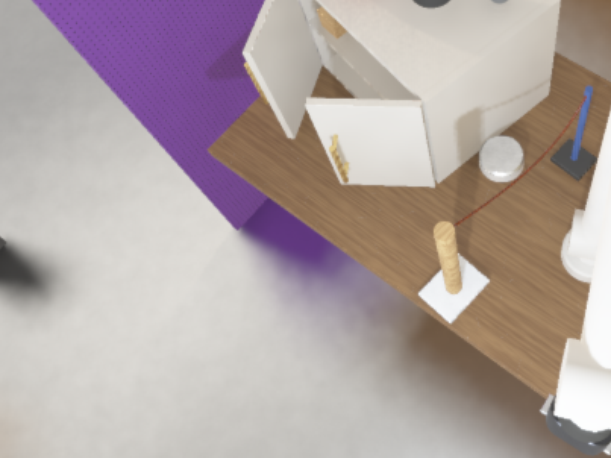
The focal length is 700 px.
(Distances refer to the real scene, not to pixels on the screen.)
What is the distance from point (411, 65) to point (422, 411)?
45.97 inches

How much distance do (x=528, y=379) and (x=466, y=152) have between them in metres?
0.421

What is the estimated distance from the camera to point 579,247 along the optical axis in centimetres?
106.5

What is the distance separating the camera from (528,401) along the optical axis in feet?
6.162

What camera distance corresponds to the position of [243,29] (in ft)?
5.777

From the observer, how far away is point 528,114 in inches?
51.09

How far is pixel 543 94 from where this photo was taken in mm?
1287

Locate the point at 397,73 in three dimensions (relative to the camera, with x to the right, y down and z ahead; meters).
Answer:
(0.141, -0.240, 1.069)

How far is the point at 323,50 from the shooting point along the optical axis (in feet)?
4.619

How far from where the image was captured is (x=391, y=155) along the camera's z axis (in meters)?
1.194

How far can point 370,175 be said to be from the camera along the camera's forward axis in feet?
4.197

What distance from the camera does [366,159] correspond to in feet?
4.021

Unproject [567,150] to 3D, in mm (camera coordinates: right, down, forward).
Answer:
(482, -143, 1233)

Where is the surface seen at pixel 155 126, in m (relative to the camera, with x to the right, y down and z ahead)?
(-0.344, -0.243, 1.744)

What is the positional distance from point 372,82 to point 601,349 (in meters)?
0.725
